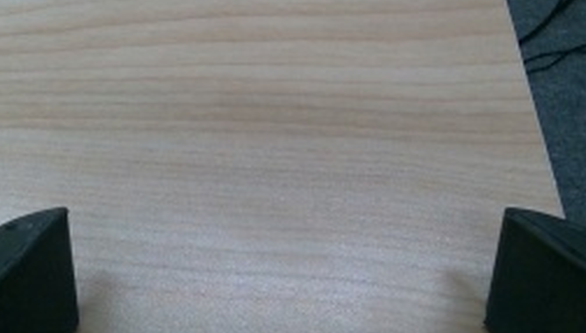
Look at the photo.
Query: Guess how far the spot at (266, 168) is from the lens. Use cm. Number only.
Result: 11.8
Query: What depth would a depth sensor at the camera report for the spot at (1, 275), in cm? Number only.
Result: 6.4
Query: distance from the spot at (196, 29) to the spot at (266, 168), in cm? Number only.
Result: 4.9
Query: How far does the camera sit from the spot at (577, 245), in cm? Number only.
Result: 7.6
Query: depth of the spot at (575, 108)
Use cm. Number only.
Result: 108.7
Query: Estimate how far the spot at (577, 245) lies from the spot at (575, 108) in the physical scene. Use cm. Number only.
Result: 114.5
Query: Distance, the spot at (1, 275) to the spot at (340, 24), in cm? Number only.
Result: 11.1
Query: What depth would a depth sensor at the camera report for the spot at (517, 133), in cm? Number only.
Result: 13.0
